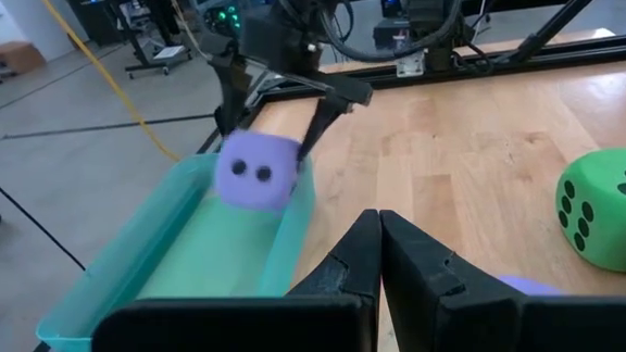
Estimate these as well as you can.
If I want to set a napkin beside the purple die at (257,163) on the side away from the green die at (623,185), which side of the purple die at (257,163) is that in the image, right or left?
left
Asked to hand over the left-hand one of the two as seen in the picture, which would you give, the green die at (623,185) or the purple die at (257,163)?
the purple die
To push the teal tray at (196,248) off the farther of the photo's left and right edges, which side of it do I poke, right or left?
left
